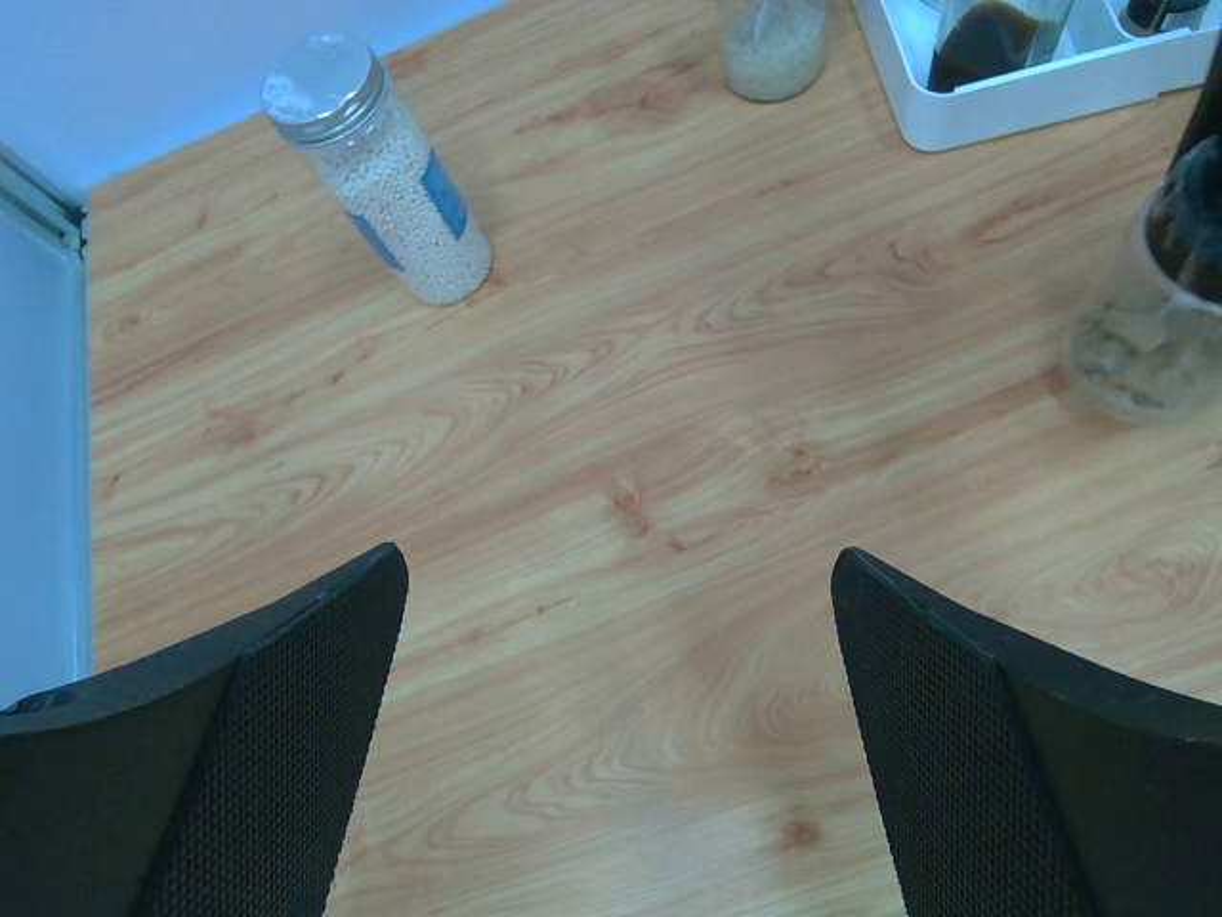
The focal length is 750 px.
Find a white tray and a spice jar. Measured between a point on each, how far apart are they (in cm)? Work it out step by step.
White tray: pixel (1104, 67), depth ≈ 38.5 cm
Spice jar: pixel (333, 104), depth ≈ 33.4 cm
Offset across the image ≈ 38.6 cm
Depth offset = 38.5 − 33.4 = 5.1 cm
Total distance = √(offset across the image² + depth offset²) = √(38.6² + 5.1²) = 38.9 cm
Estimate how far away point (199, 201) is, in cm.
55.1
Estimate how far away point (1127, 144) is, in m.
0.405
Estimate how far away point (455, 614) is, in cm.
38.9
